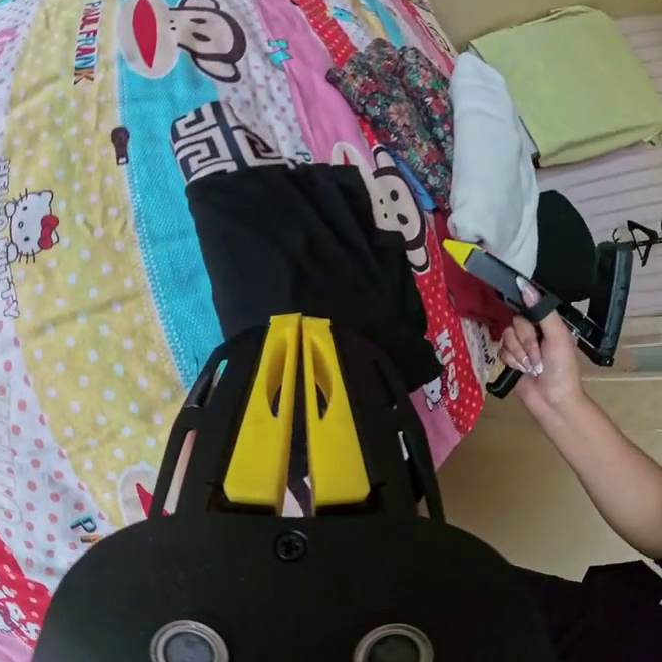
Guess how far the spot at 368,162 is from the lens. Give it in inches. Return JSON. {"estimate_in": 16.1}
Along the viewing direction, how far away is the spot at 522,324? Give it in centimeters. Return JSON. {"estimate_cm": 27.8}
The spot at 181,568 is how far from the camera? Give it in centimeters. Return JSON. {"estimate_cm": 3.8}
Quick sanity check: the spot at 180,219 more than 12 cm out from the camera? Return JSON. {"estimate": true}
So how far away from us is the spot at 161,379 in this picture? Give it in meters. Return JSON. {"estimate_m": 0.217}
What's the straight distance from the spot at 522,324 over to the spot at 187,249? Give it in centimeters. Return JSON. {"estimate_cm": 35.6}
